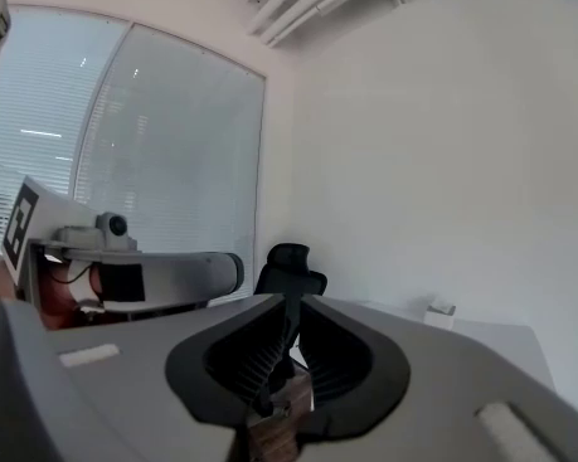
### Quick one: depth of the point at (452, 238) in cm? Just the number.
71.5

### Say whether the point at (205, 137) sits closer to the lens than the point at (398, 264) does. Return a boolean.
False

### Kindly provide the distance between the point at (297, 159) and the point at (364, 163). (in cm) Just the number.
61.6

